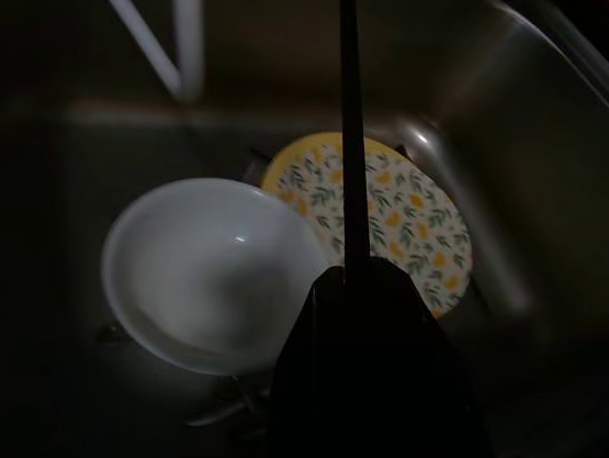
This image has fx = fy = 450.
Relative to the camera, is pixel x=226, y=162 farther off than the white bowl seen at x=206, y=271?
yep
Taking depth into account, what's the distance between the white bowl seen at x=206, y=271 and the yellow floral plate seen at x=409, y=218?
218 mm
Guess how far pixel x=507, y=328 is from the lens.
415 mm
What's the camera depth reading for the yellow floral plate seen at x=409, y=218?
436 mm
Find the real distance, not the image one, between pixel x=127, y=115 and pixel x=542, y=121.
393 mm
